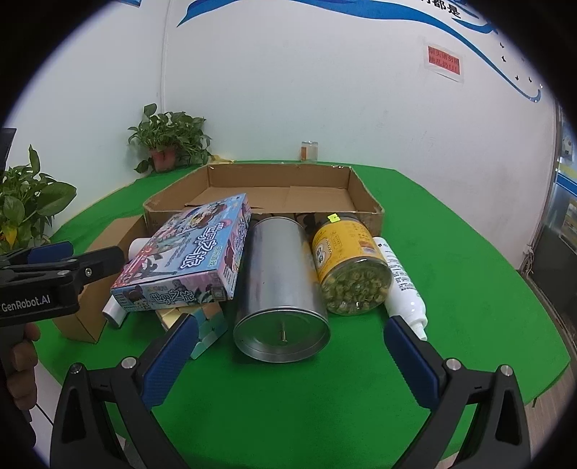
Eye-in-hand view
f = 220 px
I want to know how far the surface at (393, 180) is from the camera. (Unit: centimetres) Tell me briefly. -> Looks like 86.0cm.
How far off is the surface at (432, 321) from whoever took this picture? (Unit: centimetres) Tell me briefly. -> Approximately 23.1cm.
the depth at the surface at (382, 111)? (Unit: centimetres) Tell me briefly. -> 93.0cm.
Which lies at a shorter distance from the camera: the surface at (355, 196) or the surface at (228, 371)? Tell me briefly. -> The surface at (228, 371), it seems.
which one is more distant the surface at (334, 264) or the surface at (227, 78)
Answer in a sentence. -> My answer is the surface at (227, 78).
How far is the surface at (355, 196) to the surface at (432, 321)? (Unit: centimetres) Tell me briefly. -> ~36.6cm
Measure the straight-line distance from the surface at (382, 111) to the surface at (393, 180). (Unit: centimetres) Tell me briefly. -> Around 43.0cm, point to point.
What is the direct line distance between the surface at (334, 264) and the surface at (227, 78)? (Unit: centimetres) Answer in a sentence. -> They're about 116.0cm apart.
